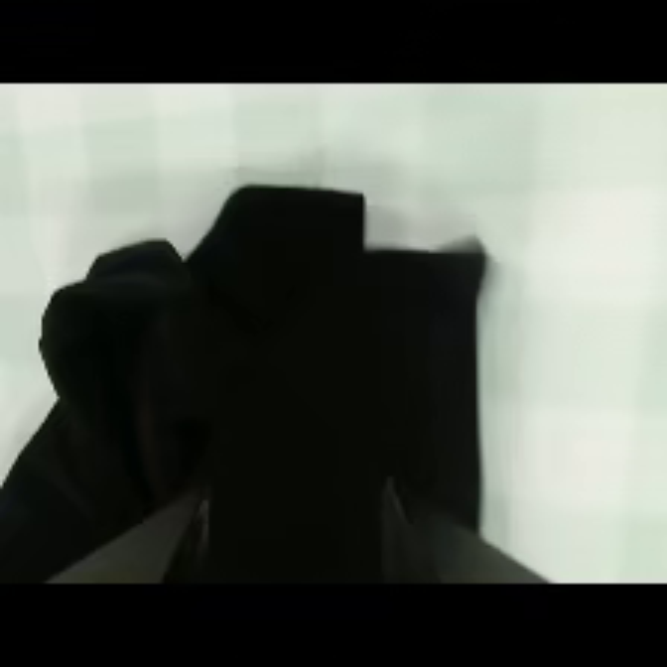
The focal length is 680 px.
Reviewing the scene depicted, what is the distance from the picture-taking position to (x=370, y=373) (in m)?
0.275

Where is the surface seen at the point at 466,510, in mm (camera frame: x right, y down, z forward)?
(72, 58, 280)

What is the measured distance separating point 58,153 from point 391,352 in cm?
19.2

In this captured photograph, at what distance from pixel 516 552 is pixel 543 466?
42mm

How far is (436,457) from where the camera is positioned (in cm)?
27.5

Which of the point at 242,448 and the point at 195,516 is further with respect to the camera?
the point at 242,448

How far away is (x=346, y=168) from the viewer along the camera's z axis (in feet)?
0.892

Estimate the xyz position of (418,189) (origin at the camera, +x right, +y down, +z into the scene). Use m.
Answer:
(0.049, -0.070, 0.262)

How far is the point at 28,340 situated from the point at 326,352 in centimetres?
19.0

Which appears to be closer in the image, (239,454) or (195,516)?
(195,516)

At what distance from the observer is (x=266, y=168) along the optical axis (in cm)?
28.7

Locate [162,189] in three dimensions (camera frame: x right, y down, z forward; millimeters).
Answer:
(-58, -83, 313)

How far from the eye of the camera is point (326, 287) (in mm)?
280

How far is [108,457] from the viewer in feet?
1.031

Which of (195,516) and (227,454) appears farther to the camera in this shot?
(227,454)

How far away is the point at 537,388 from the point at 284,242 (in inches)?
4.62

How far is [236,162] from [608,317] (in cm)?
16.1

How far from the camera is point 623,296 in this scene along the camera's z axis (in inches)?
9.54

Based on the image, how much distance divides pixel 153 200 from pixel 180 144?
0.030 meters

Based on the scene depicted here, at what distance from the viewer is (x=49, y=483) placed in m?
0.327

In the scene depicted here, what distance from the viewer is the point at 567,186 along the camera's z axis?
0.239 m
